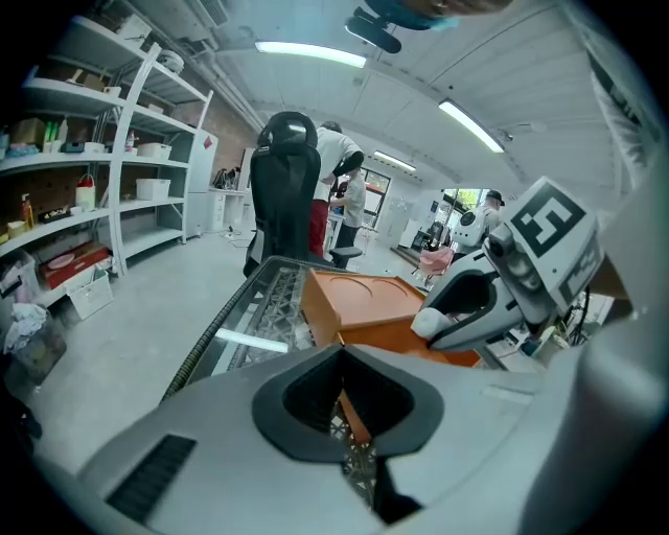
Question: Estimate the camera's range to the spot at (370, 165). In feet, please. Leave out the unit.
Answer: 15.0

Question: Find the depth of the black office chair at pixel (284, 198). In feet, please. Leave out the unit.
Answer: 2.0

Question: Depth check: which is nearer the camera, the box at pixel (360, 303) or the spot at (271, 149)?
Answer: box at pixel (360, 303)

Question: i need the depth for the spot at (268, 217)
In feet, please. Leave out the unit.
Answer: 2.5

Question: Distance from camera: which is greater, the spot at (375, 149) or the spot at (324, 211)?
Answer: spot at (375, 149)

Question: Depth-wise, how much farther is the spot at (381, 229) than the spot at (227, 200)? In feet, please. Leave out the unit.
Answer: 8.2

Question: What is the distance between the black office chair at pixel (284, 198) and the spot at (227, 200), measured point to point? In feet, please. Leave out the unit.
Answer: 10.8

